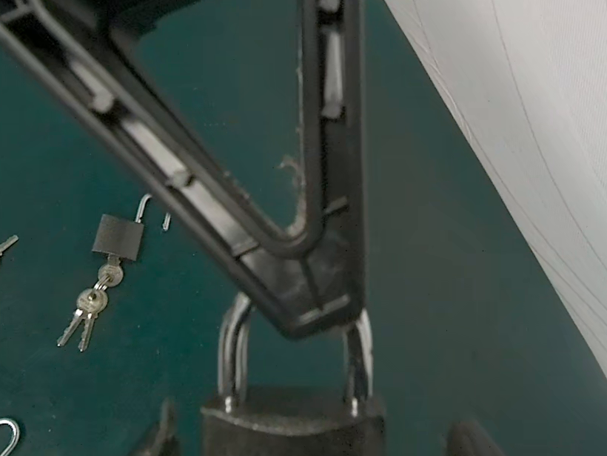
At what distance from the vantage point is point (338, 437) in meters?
0.086

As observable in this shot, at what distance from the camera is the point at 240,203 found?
7.8cm

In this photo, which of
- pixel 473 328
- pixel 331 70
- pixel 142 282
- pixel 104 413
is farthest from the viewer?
pixel 473 328

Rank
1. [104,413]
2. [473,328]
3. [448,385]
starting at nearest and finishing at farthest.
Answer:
[104,413] < [448,385] < [473,328]

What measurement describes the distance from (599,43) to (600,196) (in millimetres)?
148

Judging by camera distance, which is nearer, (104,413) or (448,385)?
(104,413)

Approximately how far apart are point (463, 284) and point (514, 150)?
169 millimetres

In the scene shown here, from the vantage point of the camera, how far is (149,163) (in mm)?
75

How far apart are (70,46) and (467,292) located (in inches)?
19.90

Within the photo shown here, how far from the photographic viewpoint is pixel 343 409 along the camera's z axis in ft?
0.288

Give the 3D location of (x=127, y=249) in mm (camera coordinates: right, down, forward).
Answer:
(-130, 12, 382)

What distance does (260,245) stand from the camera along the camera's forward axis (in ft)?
0.258

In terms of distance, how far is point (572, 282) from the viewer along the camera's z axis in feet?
1.883

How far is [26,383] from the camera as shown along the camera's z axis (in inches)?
13.20

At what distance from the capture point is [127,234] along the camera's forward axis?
1.264 ft

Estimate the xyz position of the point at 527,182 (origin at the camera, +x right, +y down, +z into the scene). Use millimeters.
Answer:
(263, -53, 578)

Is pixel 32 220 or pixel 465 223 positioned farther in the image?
pixel 465 223

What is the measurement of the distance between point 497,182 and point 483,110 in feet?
0.275

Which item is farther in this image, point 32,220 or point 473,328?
point 473,328

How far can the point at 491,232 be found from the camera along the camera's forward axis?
22.46 inches

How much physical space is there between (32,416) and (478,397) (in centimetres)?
36.6

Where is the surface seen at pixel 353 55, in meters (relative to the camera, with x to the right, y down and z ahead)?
(0.008, -0.024, 0.071)
